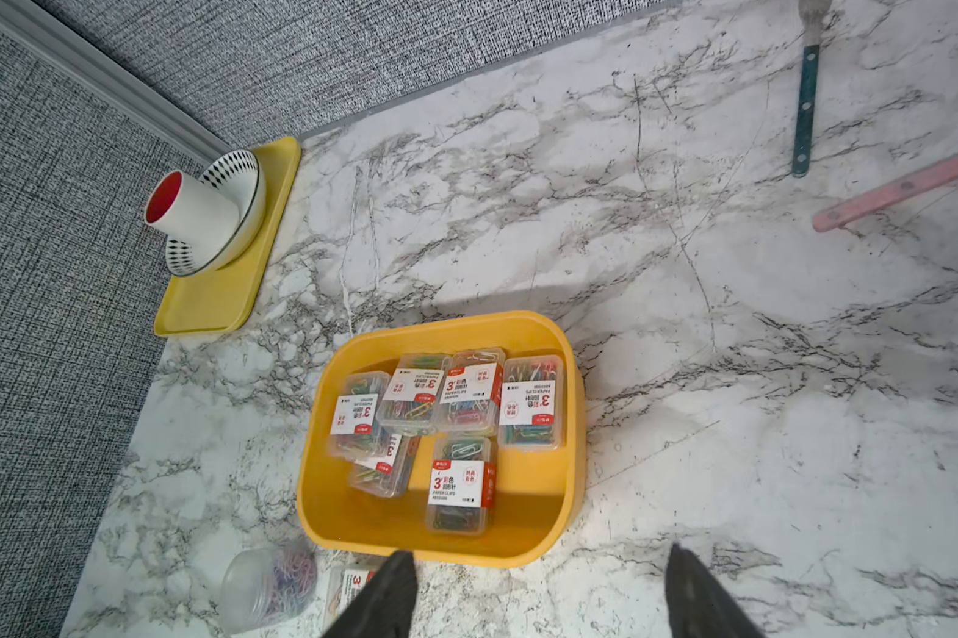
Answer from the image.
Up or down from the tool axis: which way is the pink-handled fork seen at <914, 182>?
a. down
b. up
b
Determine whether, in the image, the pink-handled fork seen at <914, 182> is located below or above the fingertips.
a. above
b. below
a
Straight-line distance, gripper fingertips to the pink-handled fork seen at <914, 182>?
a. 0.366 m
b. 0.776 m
a
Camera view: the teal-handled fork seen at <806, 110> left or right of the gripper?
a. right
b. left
a
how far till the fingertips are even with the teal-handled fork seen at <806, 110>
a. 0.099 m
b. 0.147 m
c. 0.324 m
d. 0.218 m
c
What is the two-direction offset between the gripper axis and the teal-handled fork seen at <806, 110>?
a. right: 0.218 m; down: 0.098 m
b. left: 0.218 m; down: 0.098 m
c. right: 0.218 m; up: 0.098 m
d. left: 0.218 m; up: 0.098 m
c
